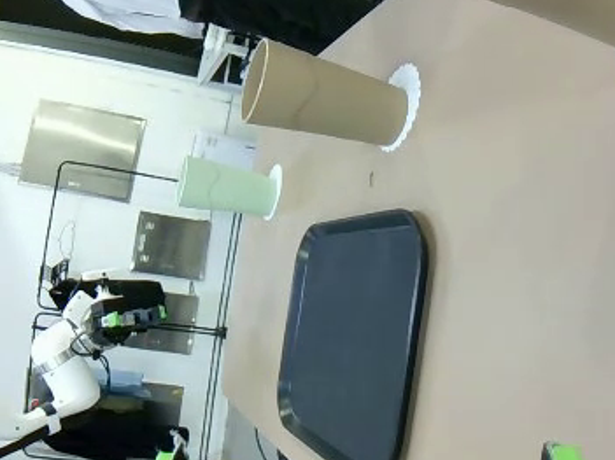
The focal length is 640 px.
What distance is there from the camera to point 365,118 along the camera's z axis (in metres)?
0.627

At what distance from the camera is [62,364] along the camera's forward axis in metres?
1.222

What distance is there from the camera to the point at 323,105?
606 mm

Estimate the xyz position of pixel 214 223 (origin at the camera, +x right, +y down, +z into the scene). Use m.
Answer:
(-0.673, -0.055, 4.569)

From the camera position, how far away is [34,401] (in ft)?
13.248

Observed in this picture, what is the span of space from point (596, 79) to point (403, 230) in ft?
0.829

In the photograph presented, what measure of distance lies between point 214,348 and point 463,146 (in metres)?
4.064

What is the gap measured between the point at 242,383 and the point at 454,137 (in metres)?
0.661

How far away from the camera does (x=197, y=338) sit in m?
4.379

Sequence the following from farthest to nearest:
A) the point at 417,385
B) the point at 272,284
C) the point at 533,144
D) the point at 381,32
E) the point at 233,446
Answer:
the point at 233,446
the point at 272,284
the point at 381,32
the point at 417,385
the point at 533,144

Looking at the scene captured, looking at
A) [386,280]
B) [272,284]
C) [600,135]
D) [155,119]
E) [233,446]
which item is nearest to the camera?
[600,135]

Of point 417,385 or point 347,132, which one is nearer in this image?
point 417,385

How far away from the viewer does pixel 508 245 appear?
0.443 metres

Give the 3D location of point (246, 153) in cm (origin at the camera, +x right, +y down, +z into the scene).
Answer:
(-45.7, -57.3, 468.1)

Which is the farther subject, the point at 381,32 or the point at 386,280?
the point at 381,32

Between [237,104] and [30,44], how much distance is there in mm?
1644

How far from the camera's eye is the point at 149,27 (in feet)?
8.959

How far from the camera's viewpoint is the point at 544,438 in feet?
1.206

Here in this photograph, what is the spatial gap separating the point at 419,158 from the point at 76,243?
4047 mm

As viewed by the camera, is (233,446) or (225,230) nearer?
(233,446)

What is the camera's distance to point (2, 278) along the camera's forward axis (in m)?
4.078

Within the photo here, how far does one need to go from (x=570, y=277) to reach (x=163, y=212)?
426.5cm

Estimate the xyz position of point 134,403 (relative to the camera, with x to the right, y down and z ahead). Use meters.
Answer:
(-1.196, 1.158, 4.108)
